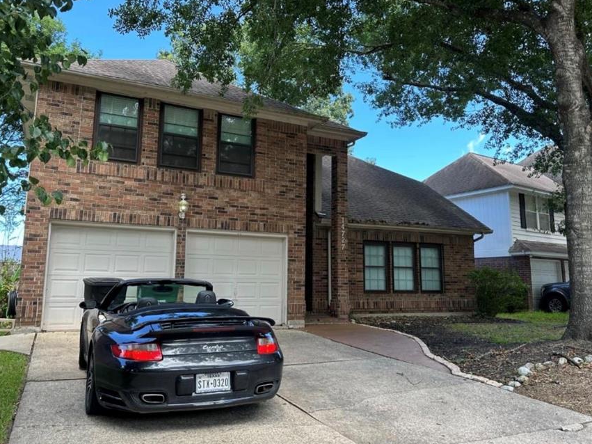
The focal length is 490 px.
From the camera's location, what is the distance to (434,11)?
10.7 metres

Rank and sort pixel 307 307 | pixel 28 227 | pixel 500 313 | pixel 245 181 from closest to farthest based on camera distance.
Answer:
pixel 28 227 < pixel 245 181 < pixel 307 307 < pixel 500 313

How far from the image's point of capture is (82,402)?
211 inches

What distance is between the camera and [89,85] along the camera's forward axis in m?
10.5

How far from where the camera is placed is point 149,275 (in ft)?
35.8

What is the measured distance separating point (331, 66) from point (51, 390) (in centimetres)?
906

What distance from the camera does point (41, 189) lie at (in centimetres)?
332

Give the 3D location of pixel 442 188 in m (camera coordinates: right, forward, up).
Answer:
(7.56, 24.93, 1.74)

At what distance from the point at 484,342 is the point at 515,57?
749 centimetres

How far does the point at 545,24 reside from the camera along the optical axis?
9.05 meters

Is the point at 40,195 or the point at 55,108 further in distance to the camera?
the point at 55,108

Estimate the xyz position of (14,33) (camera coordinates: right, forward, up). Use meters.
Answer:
(-2.03, 3.54, 1.36)

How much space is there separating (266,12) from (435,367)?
6757mm

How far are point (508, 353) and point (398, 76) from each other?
9.15 meters

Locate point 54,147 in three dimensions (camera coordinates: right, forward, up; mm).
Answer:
(-1703, 3479, 530)

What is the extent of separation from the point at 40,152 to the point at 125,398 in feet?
7.35

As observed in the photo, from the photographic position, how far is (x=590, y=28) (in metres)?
11.0

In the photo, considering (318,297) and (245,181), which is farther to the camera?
(318,297)

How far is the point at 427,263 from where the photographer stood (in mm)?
16710

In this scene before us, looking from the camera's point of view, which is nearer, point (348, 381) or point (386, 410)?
point (386, 410)

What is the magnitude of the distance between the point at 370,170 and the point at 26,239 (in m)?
13.3

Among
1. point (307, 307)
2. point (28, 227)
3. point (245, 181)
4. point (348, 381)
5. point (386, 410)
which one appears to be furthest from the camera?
point (307, 307)

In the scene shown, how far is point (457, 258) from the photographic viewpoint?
17.1 metres
